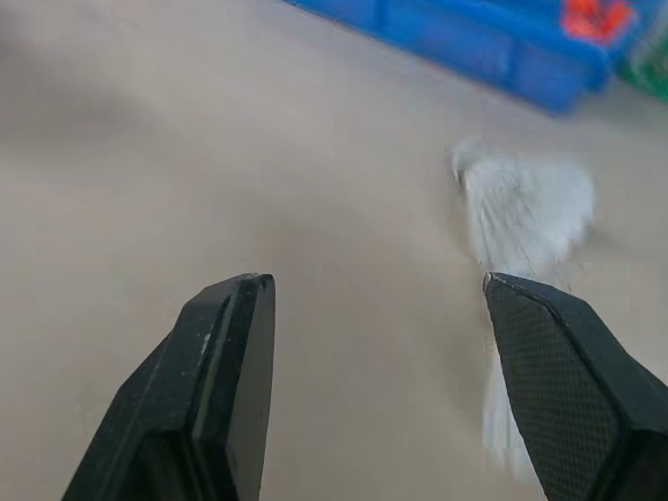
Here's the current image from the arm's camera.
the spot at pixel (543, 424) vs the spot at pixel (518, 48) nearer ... The spot at pixel (543, 424)
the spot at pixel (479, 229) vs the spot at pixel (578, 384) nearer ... The spot at pixel (578, 384)
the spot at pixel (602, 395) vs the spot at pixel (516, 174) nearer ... The spot at pixel (602, 395)
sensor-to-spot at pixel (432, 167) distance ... 26.8cm
